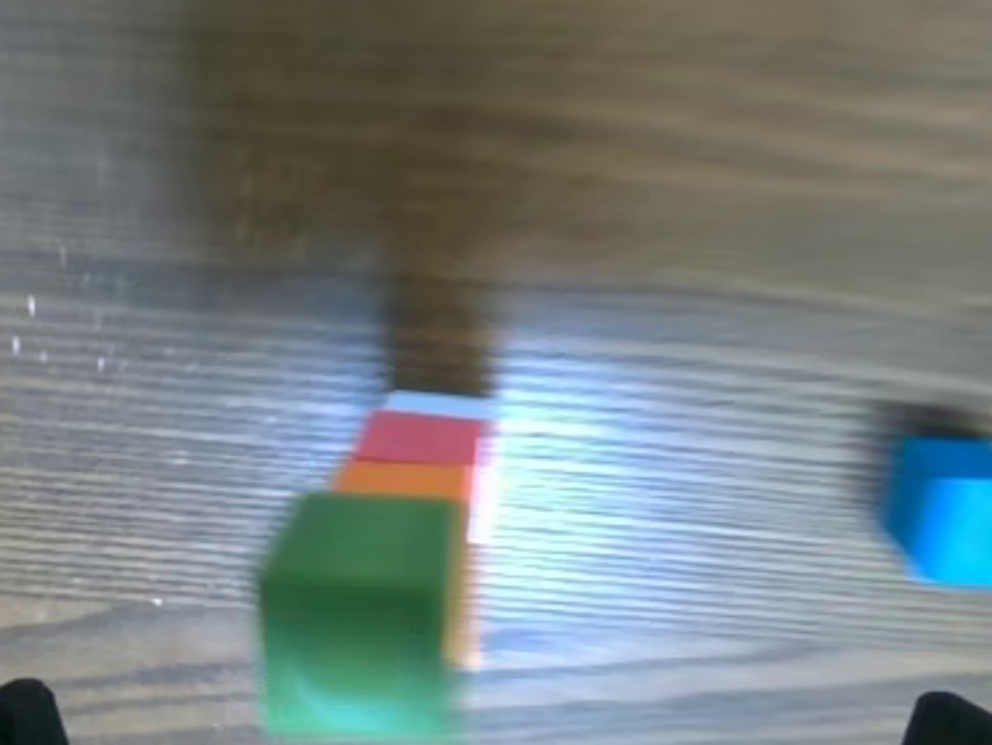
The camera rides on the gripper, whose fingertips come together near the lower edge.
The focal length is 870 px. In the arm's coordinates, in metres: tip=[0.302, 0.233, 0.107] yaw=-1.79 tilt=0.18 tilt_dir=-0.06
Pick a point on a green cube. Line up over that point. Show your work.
Green cube: at (362, 616)
Spot straight below the gripper: (498, 446)
Gap right in the image ≈ -0.016 m
Gap up in the image ≈ 0.007 m, after correcting for the viewing angle (in raw pixels, the point is below the landing spot)
Image right, in the arm's axes = (cos(yaw), sin(yaw)) = (cos(-1.79), sin(-1.79)) = (-0.217, -0.976)
Image up, in the arm's axes = (-sin(yaw), cos(yaw)) = (0.976, -0.217)
Move = gap right × image right + gap up × image up = -0.016 × (-0.217, -0.976) + 0.007 × (0.976, -0.217) = (0.010, 0.014) m
New position = tip + move = (0.302, 0.233) + (0.010, 0.014) = (0.312, 0.247) m
Length of the move = √(0.010² + 0.014²) = 0.017 m
Lined up before the move (within 0.02 m)? 0.017 < 0.02, so yes
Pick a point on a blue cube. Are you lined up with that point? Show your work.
Blue cube: at (980, 515)
Spot straight below the gripper: (498, 446)
Gap right in the image ≈ 0.104 m
Gap up in the image ≈ -0.004 m
Image right, in the arm's axes = (cos(yaw), sin(yaw)) = (cos(-1.79), sin(-1.79)) = (-0.217, -0.976)
Image up, in the arm's axes = (-sin(yaw), cos(yaw)) = (0.976, -0.217)
Move = gap right × image right + gap up × image up = 0.104 × (-0.217, -0.976) + (-0.004) × (0.976, -0.217) = (-0.026, -0.101) m
New position = tip + move = (0.302, 0.233) + (-0.026, -0.101) = (0.276, 0.132) m
Length of the move = √((-0.026)² + (-0.101)²) = 0.104 m
Lined up (within 0.02 m)? 0.104 ≥ 0.02, so no
